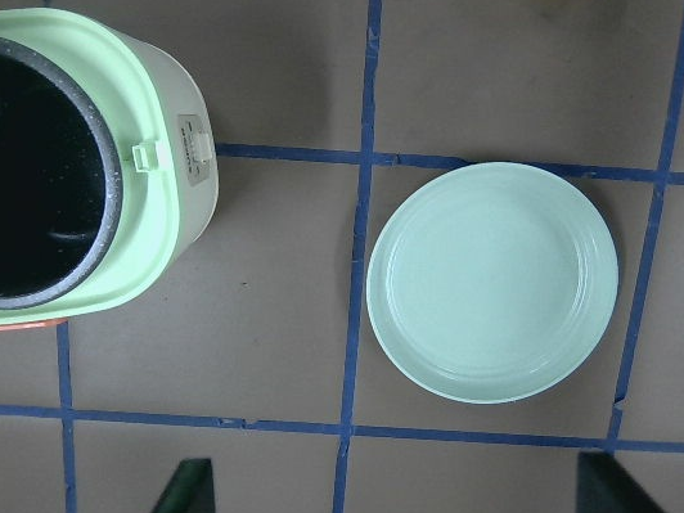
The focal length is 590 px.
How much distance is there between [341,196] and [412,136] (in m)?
0.073

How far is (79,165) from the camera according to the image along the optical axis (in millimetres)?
408

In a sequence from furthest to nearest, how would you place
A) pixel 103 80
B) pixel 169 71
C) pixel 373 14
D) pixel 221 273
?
1. pixel 221 273
2. pixel 373 14
3. pixel 169 71
4. pixel 103 80

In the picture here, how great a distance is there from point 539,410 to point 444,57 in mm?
312

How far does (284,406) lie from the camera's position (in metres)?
0.525

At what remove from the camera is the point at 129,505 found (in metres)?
0.552

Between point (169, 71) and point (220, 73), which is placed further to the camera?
point (220, 73)

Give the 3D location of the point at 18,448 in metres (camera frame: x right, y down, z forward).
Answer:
(-0.290, 0.172, 0.539)

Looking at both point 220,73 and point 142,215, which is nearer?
point 142,215

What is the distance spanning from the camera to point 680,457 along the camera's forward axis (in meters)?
0.531

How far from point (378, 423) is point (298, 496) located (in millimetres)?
103

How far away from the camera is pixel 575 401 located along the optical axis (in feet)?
1.704

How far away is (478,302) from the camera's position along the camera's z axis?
1.609 ft

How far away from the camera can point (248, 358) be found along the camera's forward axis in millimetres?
514

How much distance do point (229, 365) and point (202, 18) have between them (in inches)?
11.12

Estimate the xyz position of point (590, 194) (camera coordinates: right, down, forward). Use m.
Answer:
(0.201, -0.050, 0.475)

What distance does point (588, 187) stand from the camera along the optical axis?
0.473m

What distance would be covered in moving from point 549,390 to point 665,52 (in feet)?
0.951

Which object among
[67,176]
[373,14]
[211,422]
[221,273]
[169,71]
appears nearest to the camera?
[169,71]

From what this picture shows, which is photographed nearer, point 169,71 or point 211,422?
point 169,71

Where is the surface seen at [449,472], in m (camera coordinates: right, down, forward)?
(0.097, 0.195, 0.538)

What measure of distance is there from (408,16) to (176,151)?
0.221 meters

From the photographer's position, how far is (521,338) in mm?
497
